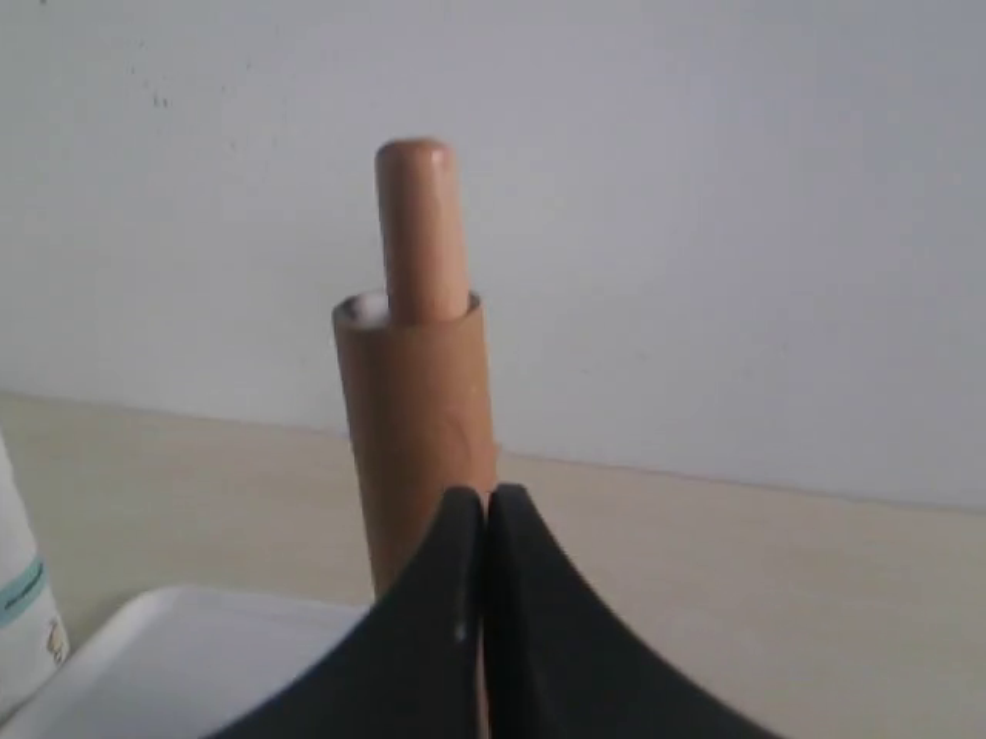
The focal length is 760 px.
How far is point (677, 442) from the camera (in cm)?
62.6
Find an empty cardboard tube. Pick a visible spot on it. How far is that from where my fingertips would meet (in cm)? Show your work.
Where the fingertips would meet: at (487, 539), depth ≈ 12.0 cm
Empty cardboard tube: at (418, 447), depth ≈ 23.5 cm
Forward = object depth - fingertip depth = 23.5 - 12.0 = 11.5 cm
Right of the fingertips ≈ -2.2 cm
Down from the fingertips ≈ 0.2 cm
Straight-line distance = sqrt(forward^2 + right^2 + down^2) = sqrt(11.5^2 + (-2.2)^2 + 0.2^2) = 11.7 cm
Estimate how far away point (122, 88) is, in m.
0.681
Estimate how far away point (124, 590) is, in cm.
52.9
